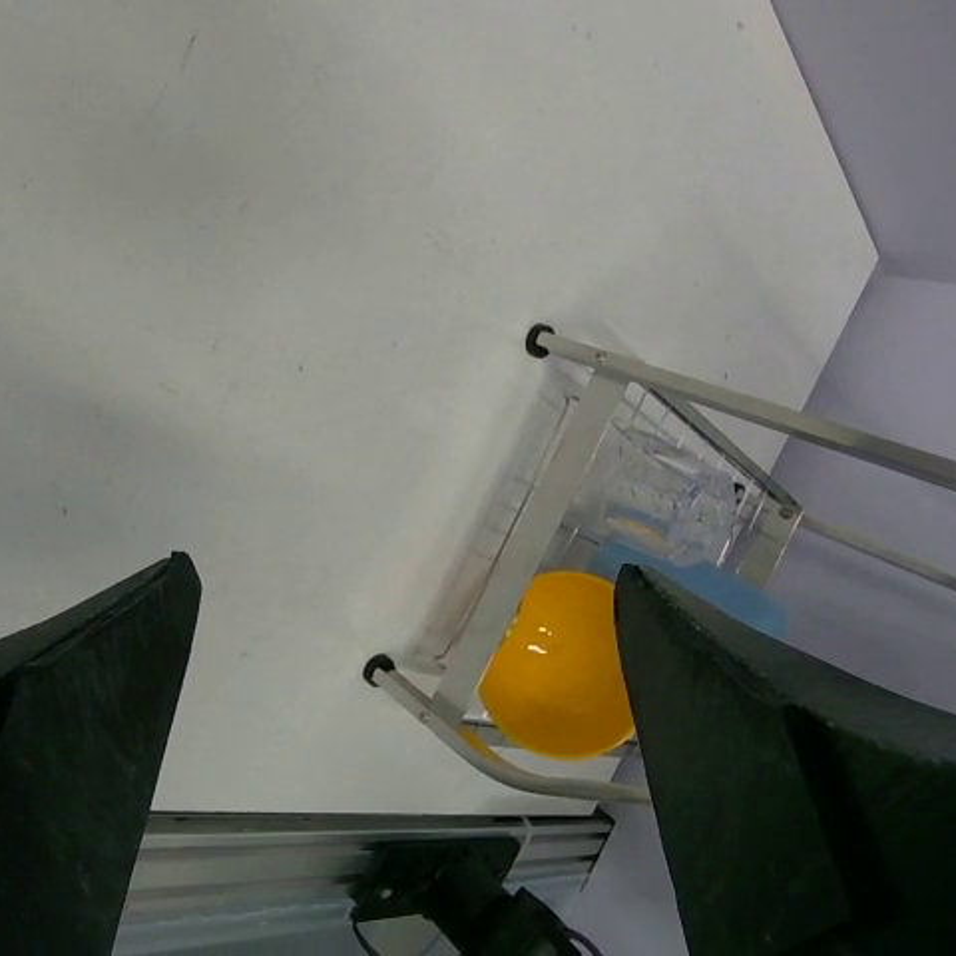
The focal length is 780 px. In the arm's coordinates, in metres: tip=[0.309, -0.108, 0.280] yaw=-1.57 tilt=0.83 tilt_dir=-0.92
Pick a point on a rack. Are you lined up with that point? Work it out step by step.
Rack: pixel (630, 379)
Spot straight below the gripper: (17, 329)
Offset right in the picture ≈ 0.326 m
Offset up in the picture ≈ -0.063 m
Picture right, in the arm's axes = (cos(yaw), sin(yaw)) = (cos(-1.57), sin(-1.57)) = (0.001, -1.000)
Picture up, in the arm's axes = (-sin(yaw), cos(yaw)) = (1.000, 0.001)
Move = offset right × picture right + offset up × picture up = 0.326 × (0.001, -1.000) + (-0.063) × (1.000, 0.001) = (-0.063, -0.326) m
New position = tip + move = (0.309, -0.108) + (-0.063, -0.326) = (0.246, -0.434) m
Length of the move = √((-0.063)² + (-0.326)²) = 0.332 m
Lined up (within 0.02 m)? 0.332 ≥ 0.02, so no
